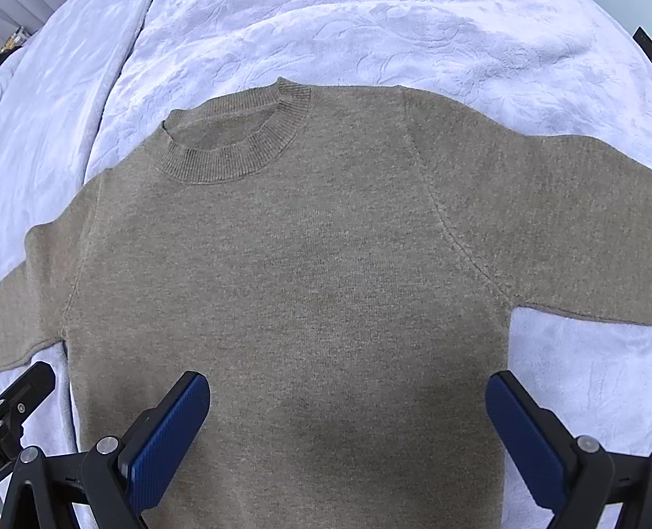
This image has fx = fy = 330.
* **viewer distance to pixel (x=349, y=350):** 22 centimeters
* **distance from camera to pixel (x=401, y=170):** 25 centimeters
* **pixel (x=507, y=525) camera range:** 16 centimeters
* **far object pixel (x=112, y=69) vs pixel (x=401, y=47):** pixel (x=112, y=69)
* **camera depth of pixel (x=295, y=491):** 20 centimeters
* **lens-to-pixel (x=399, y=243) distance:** 24 centimeters
